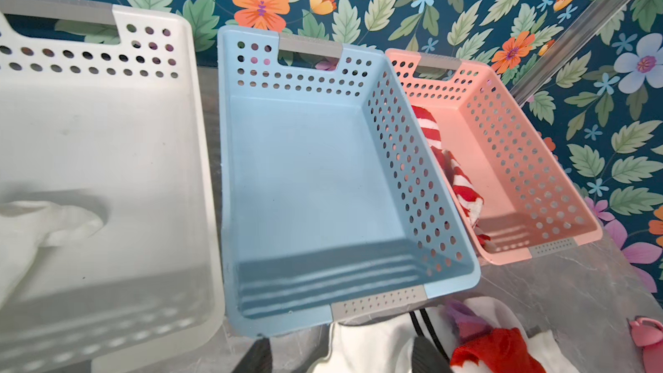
- Which way is the white basket at [89, 136] from the gripper, left or right?
= left
- How far forward is the blue basket at [344, 240], measured from the fingertips along where the gripper points in cm?
= 20
- How far to go forward till I'm level with the pink basket at [536, 219] in cm?
= 28
- Self-check: in my camera frame, up or down to aim at the white basket at [89, 136]?
= up
- Sideways distance, fingertips to the pink basket at [536, 219] in cm?
= 28 to the right
